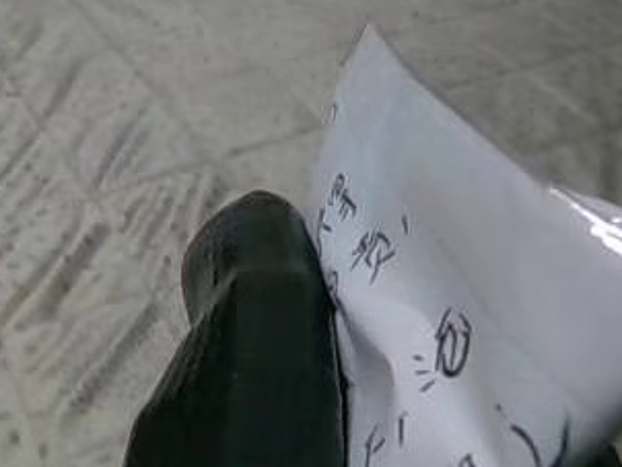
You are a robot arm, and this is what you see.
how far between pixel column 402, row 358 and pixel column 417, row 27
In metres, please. approx. 0.738 m
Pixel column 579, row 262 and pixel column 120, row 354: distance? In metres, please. approx. 0.439 m
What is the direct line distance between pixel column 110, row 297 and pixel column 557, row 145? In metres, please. approx. 0.356 m
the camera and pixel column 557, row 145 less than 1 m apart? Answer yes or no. yes
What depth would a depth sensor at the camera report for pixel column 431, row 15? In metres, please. approx. 0.790 m
